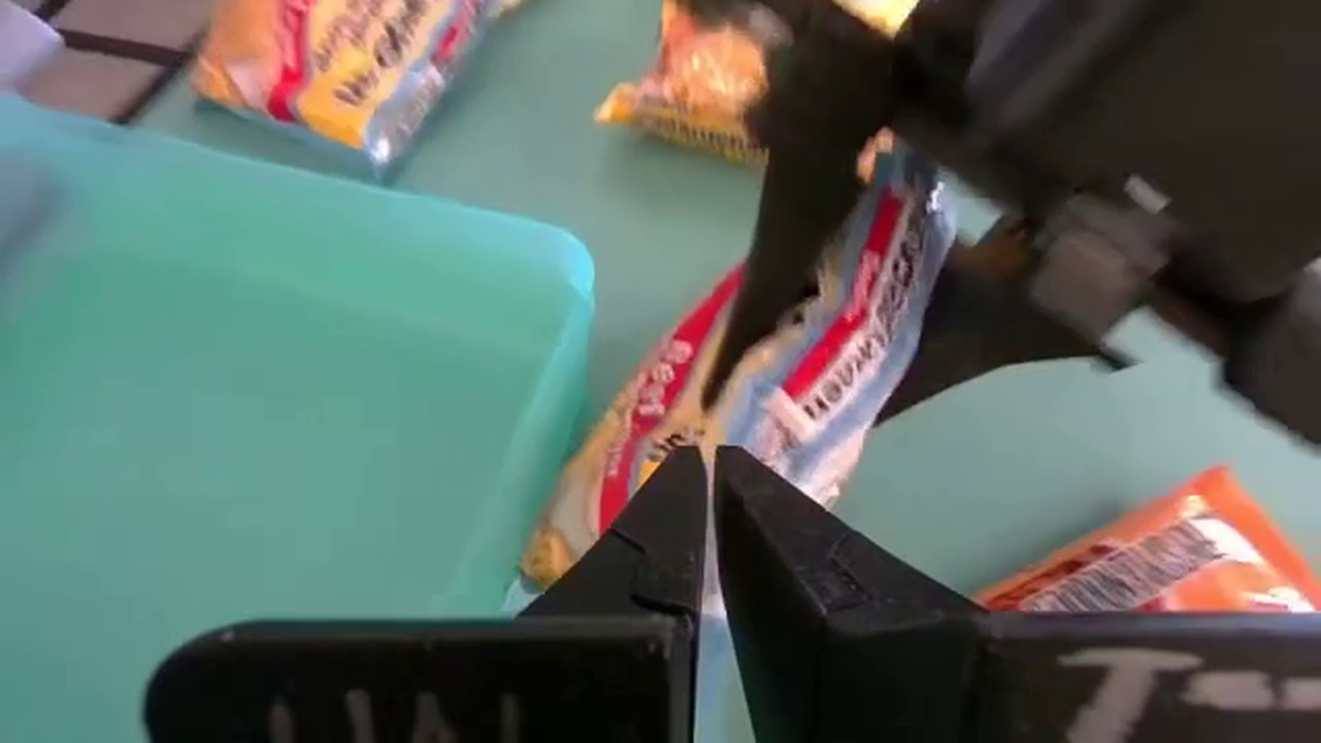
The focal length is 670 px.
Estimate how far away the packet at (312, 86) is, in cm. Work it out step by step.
Real size ≈ 11.7 cm
Edge pixels: (195, 86), (446, 86)
Apparent size = 446 - 195 = 251 px
Depth = focal length * real size / apparent size = 670 * 11.7 / 251 = 31.2 cm
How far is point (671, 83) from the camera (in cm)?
27.6
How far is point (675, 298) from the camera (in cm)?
26.7
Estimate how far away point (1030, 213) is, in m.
0.127
